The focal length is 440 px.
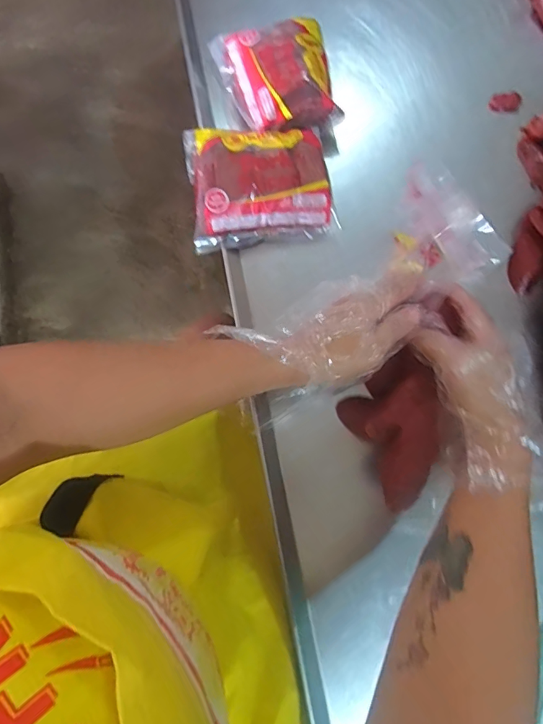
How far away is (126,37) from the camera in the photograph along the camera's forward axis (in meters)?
1.485

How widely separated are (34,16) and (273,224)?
1.765 metres

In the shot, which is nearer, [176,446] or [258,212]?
[258,212]

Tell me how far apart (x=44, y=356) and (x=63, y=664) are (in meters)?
0.162

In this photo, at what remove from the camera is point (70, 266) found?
134.8 cm

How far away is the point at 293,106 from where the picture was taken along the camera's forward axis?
0.444 m

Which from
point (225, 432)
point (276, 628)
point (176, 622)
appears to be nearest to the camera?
point (176, 622)

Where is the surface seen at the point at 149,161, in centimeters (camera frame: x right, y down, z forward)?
(-37.2, -61.2, 135.0)

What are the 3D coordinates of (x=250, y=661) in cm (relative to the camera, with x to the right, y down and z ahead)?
(-1.7, 25.1, 37.1)

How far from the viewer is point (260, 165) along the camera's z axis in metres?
0.418

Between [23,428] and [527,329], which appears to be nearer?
[23,428]

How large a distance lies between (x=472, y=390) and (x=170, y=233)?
3.843ft

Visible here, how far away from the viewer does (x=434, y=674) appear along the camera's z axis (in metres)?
0.235

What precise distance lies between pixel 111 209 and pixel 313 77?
104.5 centimetres

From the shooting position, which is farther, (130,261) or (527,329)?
(130,261)

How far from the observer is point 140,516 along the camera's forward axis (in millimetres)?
387

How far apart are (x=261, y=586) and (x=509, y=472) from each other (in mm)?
270

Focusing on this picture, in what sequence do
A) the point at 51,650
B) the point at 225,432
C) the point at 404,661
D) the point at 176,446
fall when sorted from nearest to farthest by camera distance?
the point at 51,650
the point at 404,661
the point at 176,446
the point at 225,432

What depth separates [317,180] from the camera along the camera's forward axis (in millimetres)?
436

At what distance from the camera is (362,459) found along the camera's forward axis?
446 millimetres

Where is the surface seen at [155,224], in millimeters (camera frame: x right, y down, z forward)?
(-349, -414, 1328)

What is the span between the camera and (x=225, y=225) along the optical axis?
0.425 meters

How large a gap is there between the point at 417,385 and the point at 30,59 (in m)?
1.689
